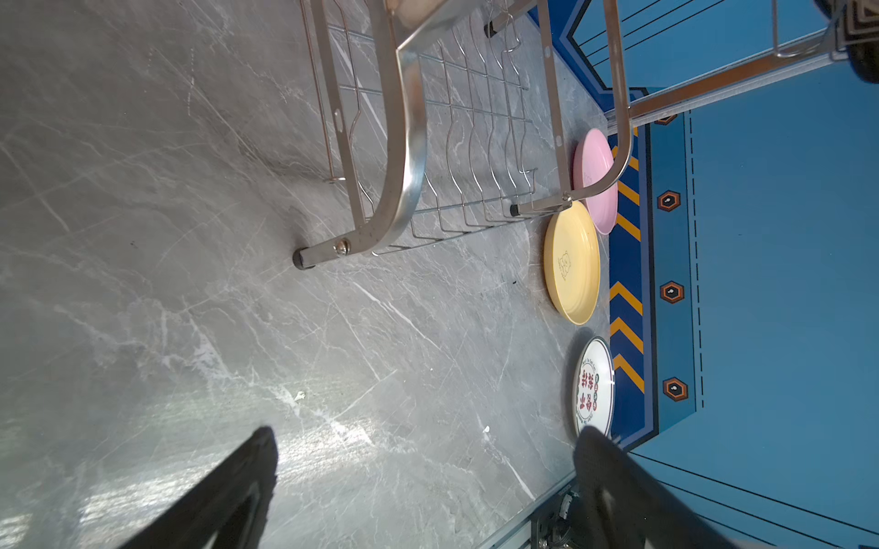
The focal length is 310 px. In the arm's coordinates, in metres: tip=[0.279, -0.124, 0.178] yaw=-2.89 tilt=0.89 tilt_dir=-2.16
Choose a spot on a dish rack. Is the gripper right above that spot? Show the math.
Dish rack: pixel (456, 69)
Where the gripper would land: (262, 363)
Error right in the image ≈ 0.199 m
Error up in the image ≈ 0.297 m
Image right, in the arm's axes = (cos(yaw), sin(yaw)) = (cos(-2.89), sin(-2.89)) = (-0.969, -0.249)
Image up, in the arm's axes = (-sin(yaw), cos(yaw)) = (0.249, -0.969)
Move = error right × image right + error up × image up = 0.199 × (-0.969, -0.249) + 0.297 × (0.249, -0.969) = (-0.119, -0.337) m
Goal = tip + move = (0.279, -0.124) + (-0.119, -0.337) = (0.160, -0.461) m
Length of the move = √((-0.119)² + (-0.337)²) = 0.357 m
Lined up (within 0.02 m)? 0.357 ≥ 0.02, so no
